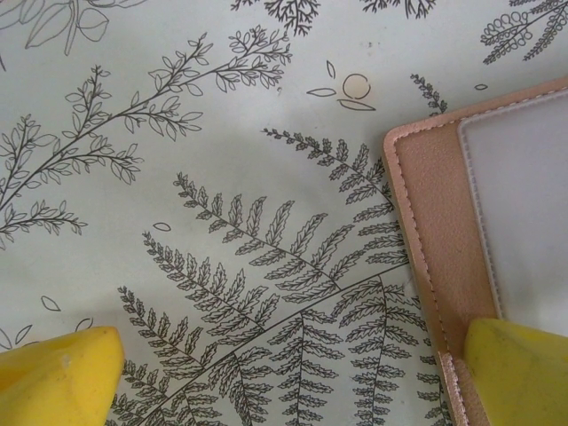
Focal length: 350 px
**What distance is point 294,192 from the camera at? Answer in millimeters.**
98

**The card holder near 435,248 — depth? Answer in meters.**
0.093

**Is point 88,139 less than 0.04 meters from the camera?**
no

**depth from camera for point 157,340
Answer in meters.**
0.102

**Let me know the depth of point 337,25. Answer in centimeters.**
9.5

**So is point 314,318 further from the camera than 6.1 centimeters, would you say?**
yes

